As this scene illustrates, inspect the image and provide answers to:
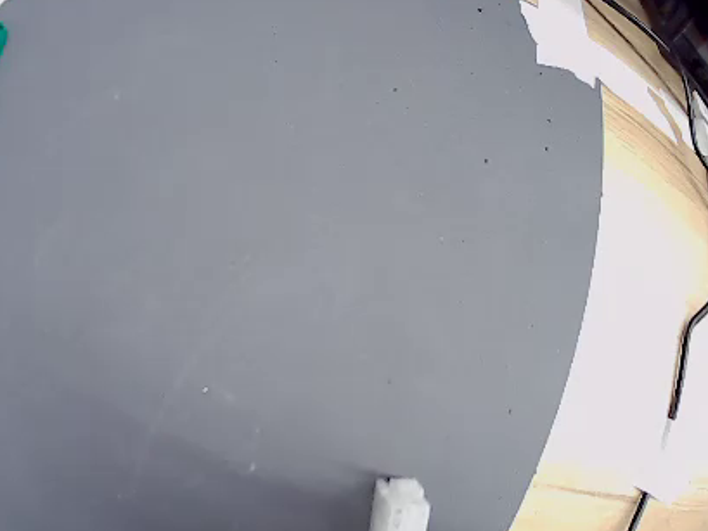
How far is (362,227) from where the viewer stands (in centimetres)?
13.9

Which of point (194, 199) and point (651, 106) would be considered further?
point (651, 106)

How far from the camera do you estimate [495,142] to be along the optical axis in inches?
5.81

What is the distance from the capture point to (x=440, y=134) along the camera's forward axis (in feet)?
0.480

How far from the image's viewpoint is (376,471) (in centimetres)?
12.6

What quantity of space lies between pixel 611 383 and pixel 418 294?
0.077 metres

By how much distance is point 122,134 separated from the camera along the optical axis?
0.458 feet

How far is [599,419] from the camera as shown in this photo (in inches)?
5.26

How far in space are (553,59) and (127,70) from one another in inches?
6.51

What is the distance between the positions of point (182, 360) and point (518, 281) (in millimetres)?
100

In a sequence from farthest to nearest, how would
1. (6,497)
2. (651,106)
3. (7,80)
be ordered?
(651,106) → (7,80) → (6,497)

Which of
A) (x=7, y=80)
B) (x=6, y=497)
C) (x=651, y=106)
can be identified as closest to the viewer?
(x=6, y=497)

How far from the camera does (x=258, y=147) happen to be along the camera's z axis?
141mm

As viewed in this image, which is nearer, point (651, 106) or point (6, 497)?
point (6, 497)

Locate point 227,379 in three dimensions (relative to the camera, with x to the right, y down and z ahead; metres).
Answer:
(-0.034, 0.031, 0.128)

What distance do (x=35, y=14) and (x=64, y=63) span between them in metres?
0.074

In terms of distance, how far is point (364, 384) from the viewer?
13.1 centimetres

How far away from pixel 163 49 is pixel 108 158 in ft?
0.156

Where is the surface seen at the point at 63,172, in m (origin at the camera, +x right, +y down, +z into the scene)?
(-0.097, -0.035, 0.136)

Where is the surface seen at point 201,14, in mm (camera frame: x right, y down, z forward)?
(-55, -99, 151)

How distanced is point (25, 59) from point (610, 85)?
0.873 feet

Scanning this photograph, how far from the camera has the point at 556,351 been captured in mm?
136

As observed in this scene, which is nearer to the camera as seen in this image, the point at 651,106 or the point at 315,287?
the point at 315,287
